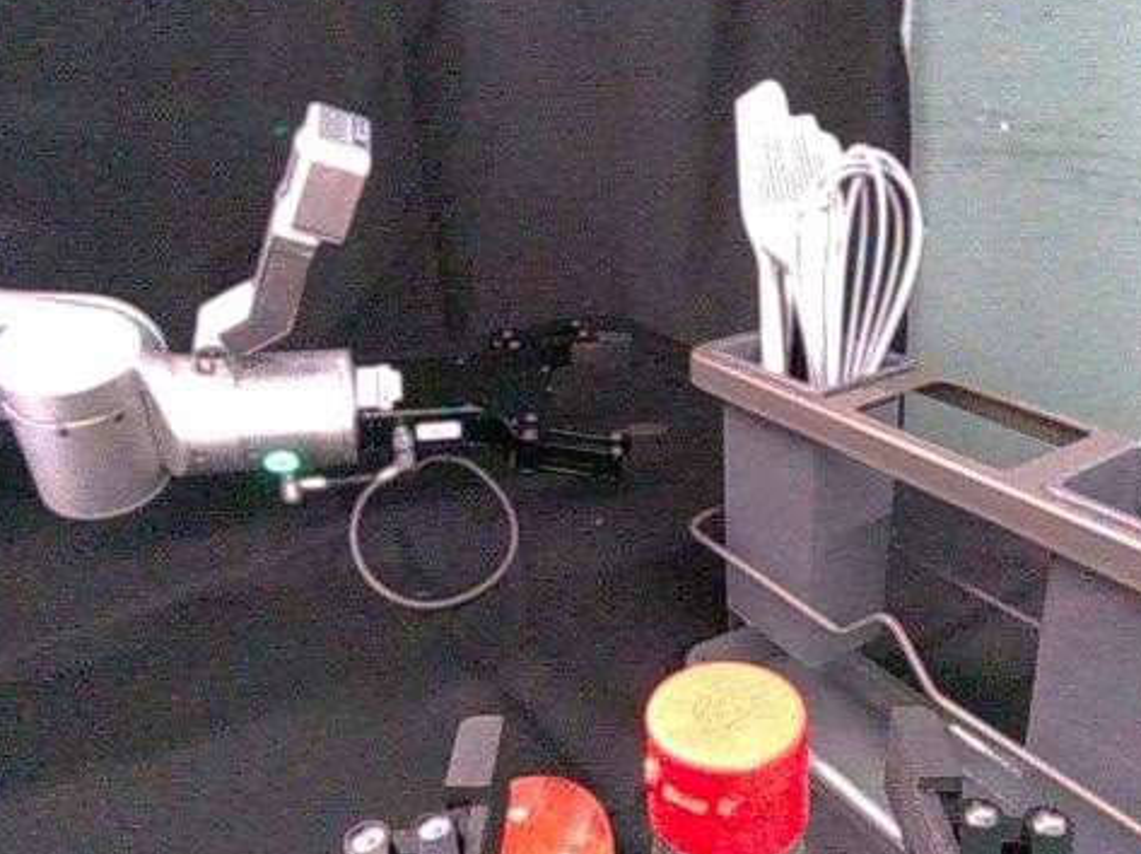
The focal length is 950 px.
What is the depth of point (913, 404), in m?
1.070
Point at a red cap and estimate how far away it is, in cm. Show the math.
Pixel: (727, 763)
Endpoints: (645, 763), (806, 763)
Apparent size = 806 − 645 = 161 px
Real size ≈ 2.8 cm
Distance = focal length × real size ÷ apparent size = 950 × 2.8 ÷ 161 = 16.5 cm
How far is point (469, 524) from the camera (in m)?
0.584
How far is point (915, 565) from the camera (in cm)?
53.1
